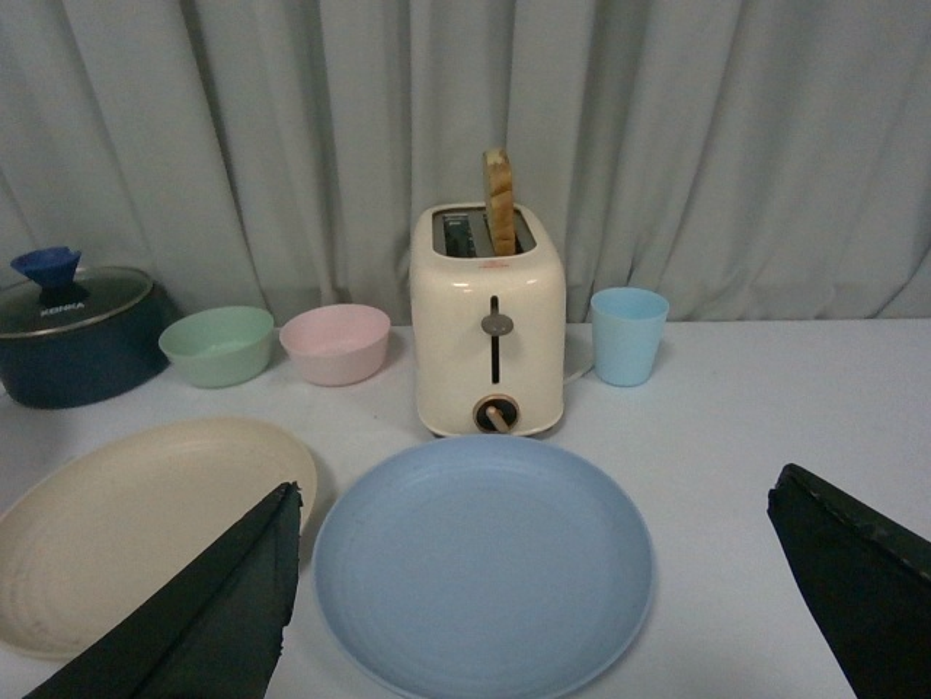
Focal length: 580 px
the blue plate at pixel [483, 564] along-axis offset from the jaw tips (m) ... 0.203
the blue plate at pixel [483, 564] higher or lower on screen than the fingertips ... lower
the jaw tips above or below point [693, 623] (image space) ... above
